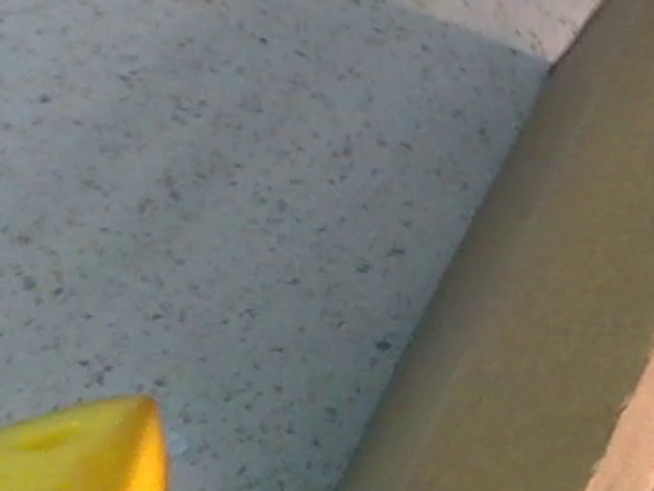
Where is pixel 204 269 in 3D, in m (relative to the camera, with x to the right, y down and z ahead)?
(-0.040, 0.007, 0.285)

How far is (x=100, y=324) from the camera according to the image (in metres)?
0.285

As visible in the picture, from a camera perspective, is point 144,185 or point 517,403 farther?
point 144,185

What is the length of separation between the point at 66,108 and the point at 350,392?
0.449ft

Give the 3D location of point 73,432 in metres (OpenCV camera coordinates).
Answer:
(-0.025, 0.018, 0.087)

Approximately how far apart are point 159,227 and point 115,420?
0.203m

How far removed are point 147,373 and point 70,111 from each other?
0.305ft

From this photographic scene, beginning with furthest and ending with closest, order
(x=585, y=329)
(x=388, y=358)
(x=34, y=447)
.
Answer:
(x=388, y=358) → (x=585, y=329) → (x=34, y=447)

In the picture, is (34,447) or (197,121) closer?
(34,447)

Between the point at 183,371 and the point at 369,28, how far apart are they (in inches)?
5.26

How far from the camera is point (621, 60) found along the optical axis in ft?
0.485

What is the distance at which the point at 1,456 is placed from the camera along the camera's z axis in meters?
0.082

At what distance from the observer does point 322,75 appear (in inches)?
11.45

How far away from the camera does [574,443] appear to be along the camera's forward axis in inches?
4.44

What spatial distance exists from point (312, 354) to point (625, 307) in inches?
6.90

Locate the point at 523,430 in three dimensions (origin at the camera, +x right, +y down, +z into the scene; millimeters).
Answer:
(29, 27, 121)

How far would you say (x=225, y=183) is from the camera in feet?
0.945

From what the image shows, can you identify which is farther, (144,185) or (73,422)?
(144,185)

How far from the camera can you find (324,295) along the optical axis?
0.929 feet

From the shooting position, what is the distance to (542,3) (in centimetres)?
29.1

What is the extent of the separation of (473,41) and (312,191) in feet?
0.262

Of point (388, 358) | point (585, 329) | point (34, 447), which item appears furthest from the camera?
point (388, 358)

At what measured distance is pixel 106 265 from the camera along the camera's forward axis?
11.28 inches
